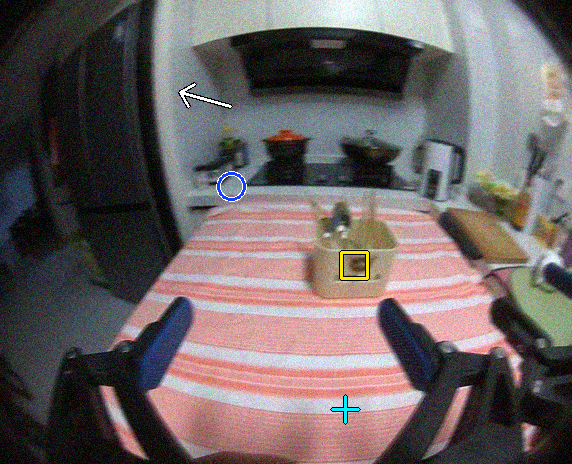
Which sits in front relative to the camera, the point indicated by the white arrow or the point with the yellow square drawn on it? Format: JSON {"estimate": "point with the yellow square drawn on it"}
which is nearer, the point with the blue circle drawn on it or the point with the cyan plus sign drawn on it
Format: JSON {"estimate": "point with the cyan plus sign drawn on it"}
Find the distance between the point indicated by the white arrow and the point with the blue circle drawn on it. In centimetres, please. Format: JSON {"estimate_cm": 49.5}
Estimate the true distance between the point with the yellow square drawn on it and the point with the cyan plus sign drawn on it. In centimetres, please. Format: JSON {"estimate_cm": 25.2}
